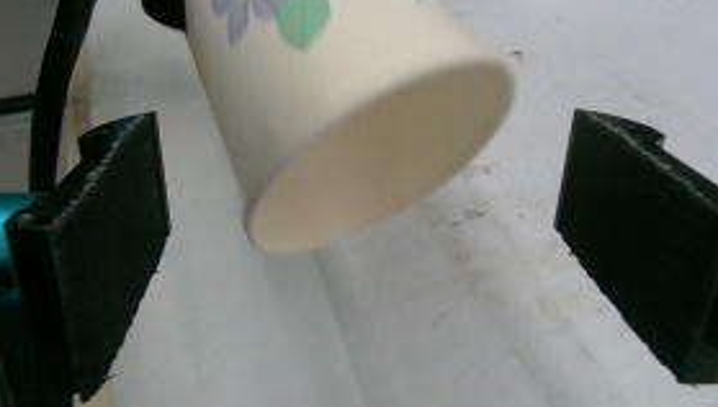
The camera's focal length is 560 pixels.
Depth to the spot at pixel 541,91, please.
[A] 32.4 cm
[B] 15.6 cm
[A]
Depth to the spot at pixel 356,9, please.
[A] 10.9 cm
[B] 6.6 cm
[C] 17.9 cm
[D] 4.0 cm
[A]
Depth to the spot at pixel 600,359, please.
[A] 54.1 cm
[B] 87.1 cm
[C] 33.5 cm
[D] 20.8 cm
[D]
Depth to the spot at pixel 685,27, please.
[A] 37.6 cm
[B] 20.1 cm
[A]
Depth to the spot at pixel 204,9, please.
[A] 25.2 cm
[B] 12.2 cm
[B]
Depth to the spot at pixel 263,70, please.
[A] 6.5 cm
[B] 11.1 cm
[B]
